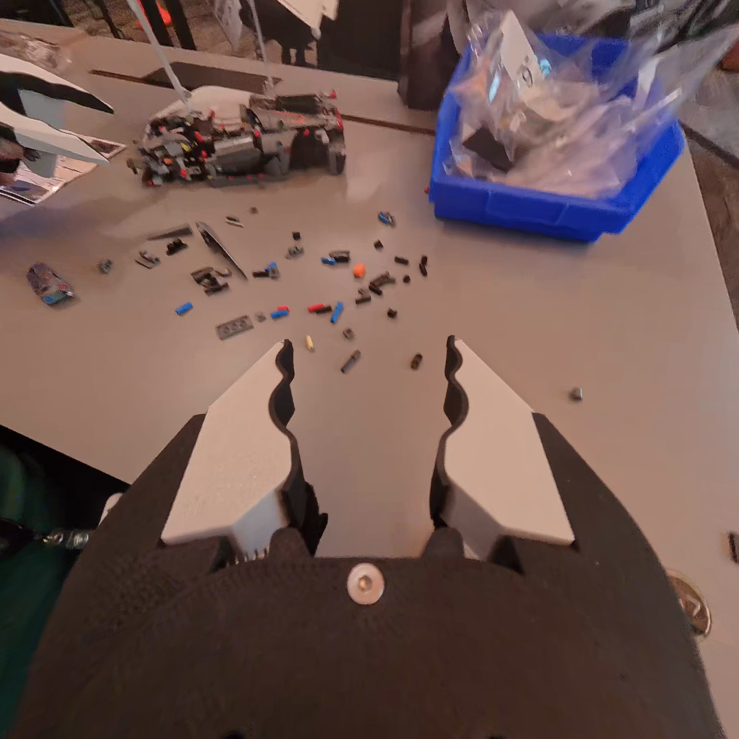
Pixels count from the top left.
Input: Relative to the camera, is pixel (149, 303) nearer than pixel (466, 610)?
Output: No.
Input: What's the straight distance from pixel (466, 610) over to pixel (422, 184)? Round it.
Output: 47 centimetres or so.
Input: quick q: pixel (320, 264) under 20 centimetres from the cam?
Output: No.
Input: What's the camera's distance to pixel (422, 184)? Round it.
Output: 42 centimetres from the camera.
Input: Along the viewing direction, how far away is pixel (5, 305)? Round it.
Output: Around 31 centimetres.
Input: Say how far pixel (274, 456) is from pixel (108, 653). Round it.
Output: Around 4 centimetres.
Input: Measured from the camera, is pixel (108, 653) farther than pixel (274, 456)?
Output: No.
